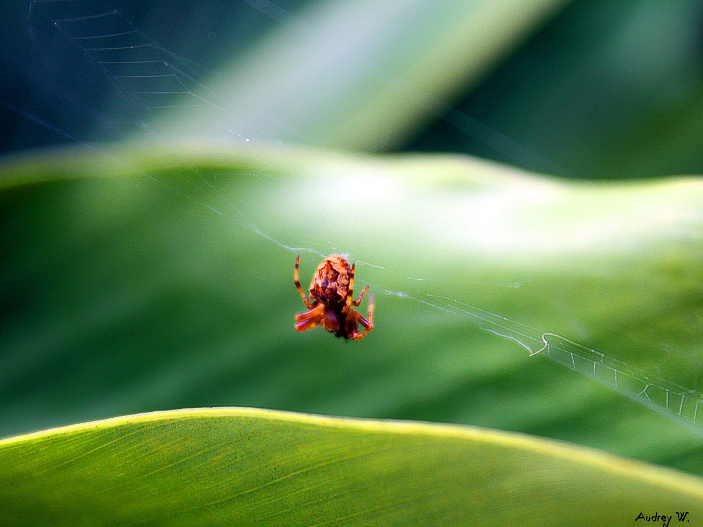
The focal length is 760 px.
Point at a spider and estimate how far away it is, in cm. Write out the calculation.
Pixel: (333, 300)
Opposite edges: (299, 254), (354, 339)
Apparent span = sqrt((354 - 299)^2 + (339 - 254)^2) = 101 px
True span ≈ 1.1 cm
Depth = focal length * true span / apparent span = 760 * 1.1 / 101 = 8.3 cm
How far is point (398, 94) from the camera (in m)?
0.092
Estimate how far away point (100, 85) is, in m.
0.098
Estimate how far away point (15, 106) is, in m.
0.102
